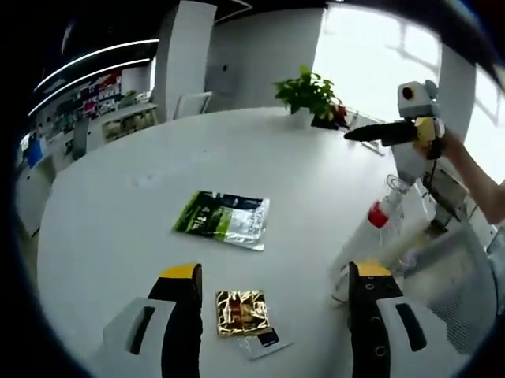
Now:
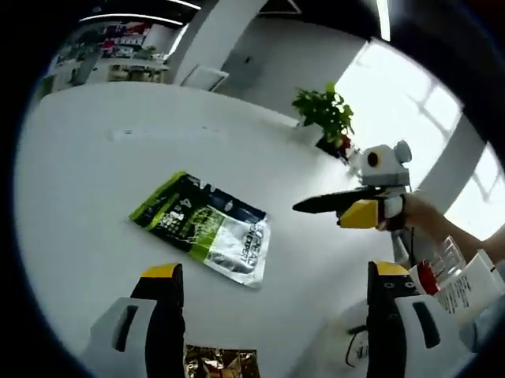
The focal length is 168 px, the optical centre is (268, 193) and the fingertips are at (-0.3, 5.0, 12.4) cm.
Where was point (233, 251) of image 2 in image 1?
[242, 230]
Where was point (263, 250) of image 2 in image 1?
[263, 224]
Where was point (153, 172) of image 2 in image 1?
[179, 197]
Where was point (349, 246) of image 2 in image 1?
[343, 202]
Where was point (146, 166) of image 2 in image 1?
[173, 195]
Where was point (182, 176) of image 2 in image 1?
[199, 194]
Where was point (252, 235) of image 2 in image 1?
[253, 216]
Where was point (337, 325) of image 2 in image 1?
[332, 269]
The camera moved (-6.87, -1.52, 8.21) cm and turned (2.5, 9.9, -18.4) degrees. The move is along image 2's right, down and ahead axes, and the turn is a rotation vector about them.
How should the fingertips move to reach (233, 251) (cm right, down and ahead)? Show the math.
In image 1: (242, 230)
Lens distortion: small
With the camera's turn undone = (242, 230) rotated by (-2.5, -9.9, 18.4) degrees = (199, 224)
Shift in x = 199 − 233 = -34 px
Pixels from centre = 199 − 268 = -69 px
Depth = (focal length × move right − pixels from centre × move ahead) ÷ shift = (168 × (-6.87) − (-69) × 8.21) ÷ (-34) = (-1154.16 − (-566.49)) ÷ (-34) = -587.67 ÷ (-34) = 17.3 cm
Right of the camera ≈ -3.8 cm
Down from the camera ≈ 6.3 cm
From the fingertips = (right, down, depth) − fingertips = (-3.8, 6.3, 17.3) − (-0.3, 5.0, 12.4) = (-3.5, 1.3, 4.9) cm
Between the fingers? no
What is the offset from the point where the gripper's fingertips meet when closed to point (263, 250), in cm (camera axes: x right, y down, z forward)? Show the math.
In image 1: (263, 224)
Lens distortion: small
With the camera's turn undone = (263, 224) rotated by (-2.5, -9.9, 18.4) degrees = (223, 224)
Shift in x = 223 − 263 = -40 px
Pixels from centre = 223 − 268 = -45 px
Depth = (focal length × move right − pixels from centre × move ahead) ÷ shift = (168 × (-6.87) − (-45) × 8.21) ÷ (-40) = (-1154.16 − (-369.45)) ÷ (-40) = -784.71 ÷ (-40) = 19.6 cm
Right of the camera ≈ -0.5 cm
Down from the camera ≈ 6.9 cm
From the fingertips = (right, down, depth) − fingertips = (-0.5, 6.9, 19.6) − (-0.3, 5.0, 12.4) = (-0.2, 1.9, 7.2) cm
Between the fingers? no
